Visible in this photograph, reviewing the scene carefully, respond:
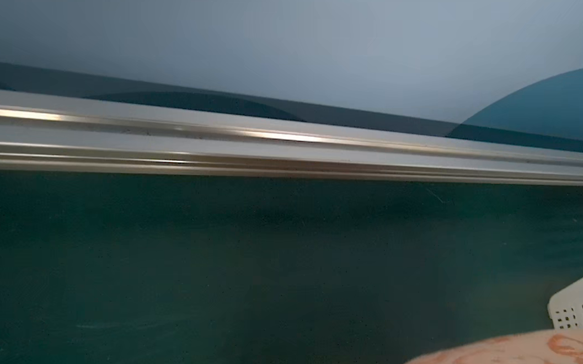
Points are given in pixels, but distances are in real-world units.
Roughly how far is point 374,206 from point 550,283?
10.87 inches

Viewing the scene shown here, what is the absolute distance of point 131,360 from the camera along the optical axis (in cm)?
28.7

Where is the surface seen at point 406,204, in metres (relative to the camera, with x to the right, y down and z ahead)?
(0.128, 0.024, 0.398)

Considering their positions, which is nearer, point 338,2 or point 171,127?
point 338,2

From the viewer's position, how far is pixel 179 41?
27.4cm

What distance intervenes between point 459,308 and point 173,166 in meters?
0.31

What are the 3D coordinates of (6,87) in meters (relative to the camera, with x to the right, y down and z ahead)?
(-0.183, -0.055, 0.314)

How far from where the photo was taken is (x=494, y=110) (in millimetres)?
377

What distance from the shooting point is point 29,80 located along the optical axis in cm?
30.7

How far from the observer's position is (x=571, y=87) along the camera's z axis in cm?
34.2

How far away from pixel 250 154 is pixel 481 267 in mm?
292

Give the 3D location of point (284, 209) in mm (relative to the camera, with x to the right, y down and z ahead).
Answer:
(-4, 26, 358)

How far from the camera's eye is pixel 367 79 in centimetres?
31.9

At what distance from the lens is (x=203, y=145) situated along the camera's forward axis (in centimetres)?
29.8

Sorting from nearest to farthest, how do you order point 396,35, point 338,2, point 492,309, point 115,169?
point 338,2 < point 396,35 < point 115,169 < point 492,309

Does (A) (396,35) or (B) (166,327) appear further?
(B) (166,327)

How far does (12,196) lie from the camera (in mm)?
310

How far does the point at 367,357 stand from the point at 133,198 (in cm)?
23.5

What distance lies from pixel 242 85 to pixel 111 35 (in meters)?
0.09

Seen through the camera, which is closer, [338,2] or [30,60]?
[338,2]

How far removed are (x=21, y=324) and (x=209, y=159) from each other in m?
0.16

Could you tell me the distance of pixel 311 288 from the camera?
13.30 inches

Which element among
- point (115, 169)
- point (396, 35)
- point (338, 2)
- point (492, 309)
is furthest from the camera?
point (492, 309)
